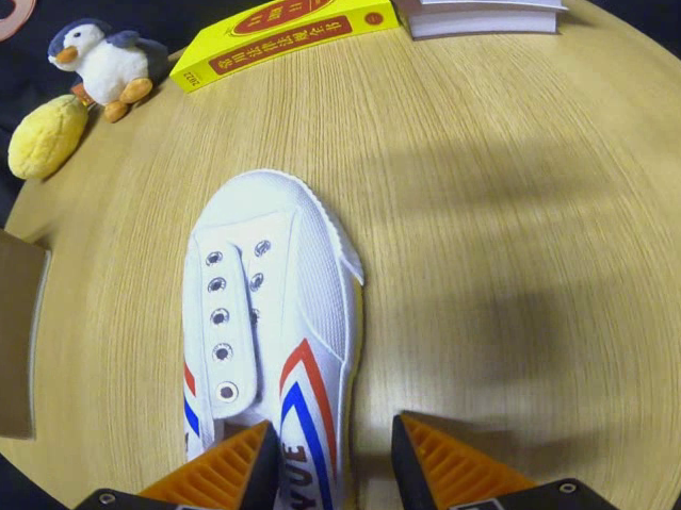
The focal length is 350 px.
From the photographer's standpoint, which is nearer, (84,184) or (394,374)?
(394,374)

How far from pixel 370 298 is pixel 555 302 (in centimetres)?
10.0

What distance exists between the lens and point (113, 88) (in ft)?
1.228

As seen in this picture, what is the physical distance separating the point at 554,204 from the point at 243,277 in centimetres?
17.7

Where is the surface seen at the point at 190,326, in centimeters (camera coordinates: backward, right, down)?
(-15.5, -7.3, 3.9)

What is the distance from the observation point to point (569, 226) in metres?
0.167

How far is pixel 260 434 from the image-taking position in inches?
4.71

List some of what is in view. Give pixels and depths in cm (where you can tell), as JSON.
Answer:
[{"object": "small penguin plush toy", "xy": [106, 61], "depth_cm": 33.9}, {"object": "white shoe", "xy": [277, 311], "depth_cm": 14.8}, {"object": "round wooden table", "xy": [545, 236], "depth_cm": 16.9}, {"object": "yellow book", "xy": [288, 29], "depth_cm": 29.2}, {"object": "yellow lemon-shaped toy", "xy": [46, 137]}]

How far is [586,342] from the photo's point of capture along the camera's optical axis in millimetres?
140

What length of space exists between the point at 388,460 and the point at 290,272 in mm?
118

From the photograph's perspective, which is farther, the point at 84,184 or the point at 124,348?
the point at 84,184

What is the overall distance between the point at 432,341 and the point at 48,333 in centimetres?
38.6

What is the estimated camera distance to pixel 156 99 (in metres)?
0.385

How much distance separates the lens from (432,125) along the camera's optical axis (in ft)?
0.731

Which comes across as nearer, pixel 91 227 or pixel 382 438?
pixel 382 438

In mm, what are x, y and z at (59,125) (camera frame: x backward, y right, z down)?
(-391, -451, -258)

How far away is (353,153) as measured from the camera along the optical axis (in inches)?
9.14

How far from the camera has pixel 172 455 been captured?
178 millimetres
